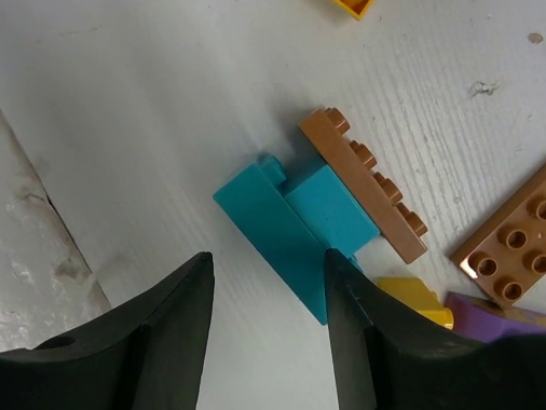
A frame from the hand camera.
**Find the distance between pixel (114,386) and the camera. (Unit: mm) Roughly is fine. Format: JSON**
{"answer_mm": 65}

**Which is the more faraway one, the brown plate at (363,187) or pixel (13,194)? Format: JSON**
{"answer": "pixel (13,194)"}

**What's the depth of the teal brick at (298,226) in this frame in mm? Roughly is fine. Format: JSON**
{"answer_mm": 148}

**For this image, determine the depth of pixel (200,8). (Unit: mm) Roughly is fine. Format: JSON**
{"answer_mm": 162}

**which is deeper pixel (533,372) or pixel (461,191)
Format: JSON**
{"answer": "pixel (461,191)"}

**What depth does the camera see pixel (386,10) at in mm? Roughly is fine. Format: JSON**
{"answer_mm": 161}

